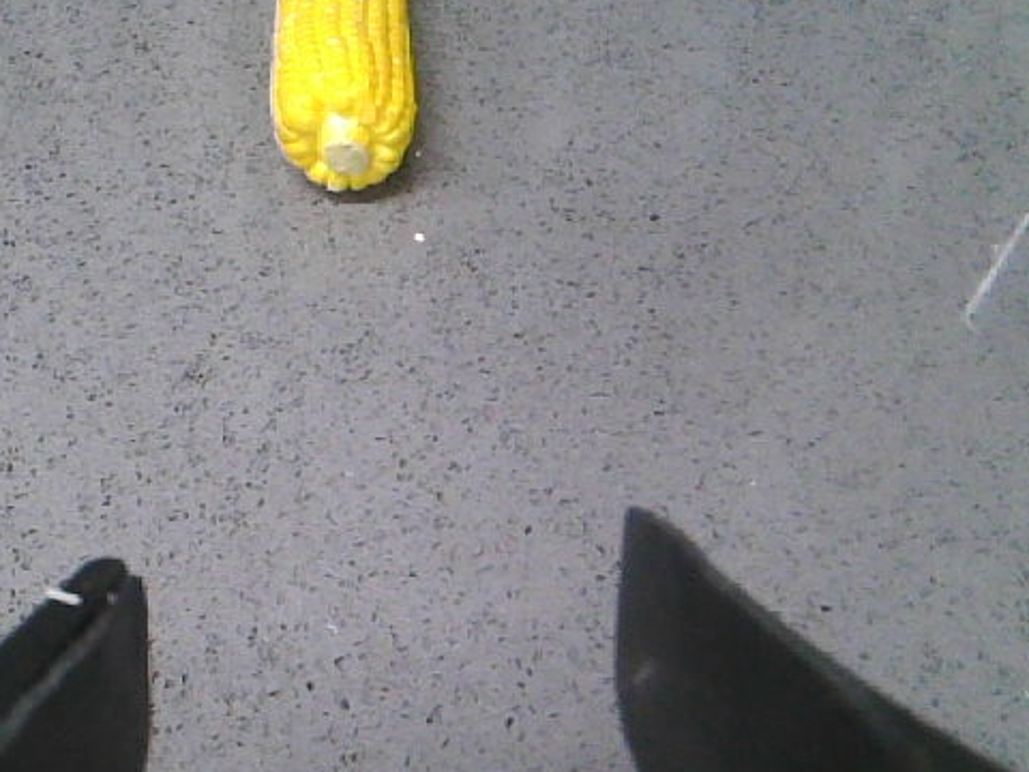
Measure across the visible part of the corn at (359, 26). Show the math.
Actual size ≈ 4.7 cm
Opposite edges: (275, 26), (408, 26)
Apparent size = 408 − 275 = 133 px
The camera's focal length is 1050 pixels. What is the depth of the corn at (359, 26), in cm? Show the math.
Distance from the camera = focal length × actual size / apparent size = 1050 × 4.7 / 133 = 37.1 cm
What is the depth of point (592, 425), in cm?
31.9
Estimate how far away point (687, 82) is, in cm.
41.2
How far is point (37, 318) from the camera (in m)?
0.34
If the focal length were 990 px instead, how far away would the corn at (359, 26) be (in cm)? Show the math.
Distance from the camera = focal length × actual size / apparent size = 990 × 4.7 / 133 = 35.0 cm
